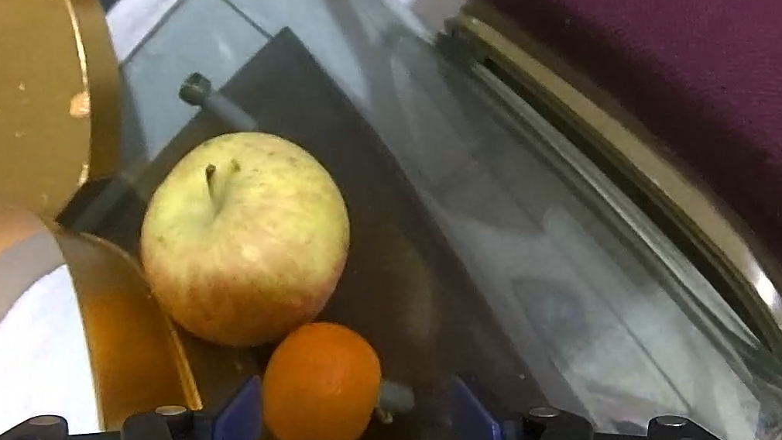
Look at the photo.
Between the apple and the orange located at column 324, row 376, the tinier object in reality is the orange.
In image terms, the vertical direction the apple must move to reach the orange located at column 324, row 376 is down.
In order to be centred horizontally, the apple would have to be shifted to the right.
